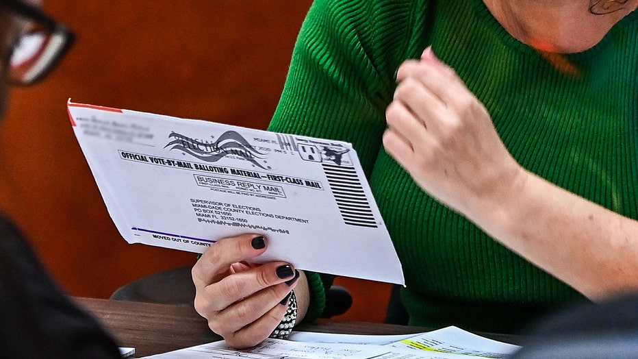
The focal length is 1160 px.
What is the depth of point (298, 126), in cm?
99.8
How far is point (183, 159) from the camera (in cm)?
81.7
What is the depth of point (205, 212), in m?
0.854
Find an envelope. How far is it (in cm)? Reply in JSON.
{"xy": [237, 190], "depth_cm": 82.8}
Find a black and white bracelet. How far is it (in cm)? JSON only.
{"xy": [287, 320], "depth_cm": 91.5}
